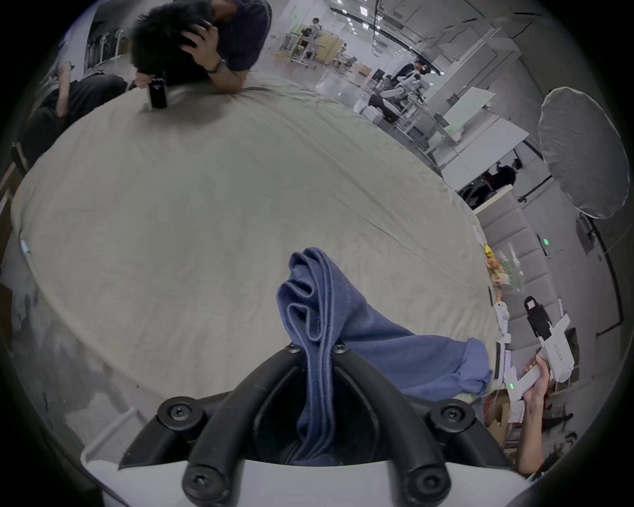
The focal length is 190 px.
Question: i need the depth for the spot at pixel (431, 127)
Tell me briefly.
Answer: The spot at pixel (431, 127) has a depth from the camera of 355.9 cm.

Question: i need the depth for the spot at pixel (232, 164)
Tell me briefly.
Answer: The spot at pixel (232, 164) has a depth from the camera of 29.5 cm.

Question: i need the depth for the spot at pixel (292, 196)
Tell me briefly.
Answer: The spot at pixel (292, 196) has a depth from the camera of 32.2 cm.

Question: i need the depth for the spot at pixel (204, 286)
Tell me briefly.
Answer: The spot at pixel (204, 286) has a depth from the camera of 20.1 cm.

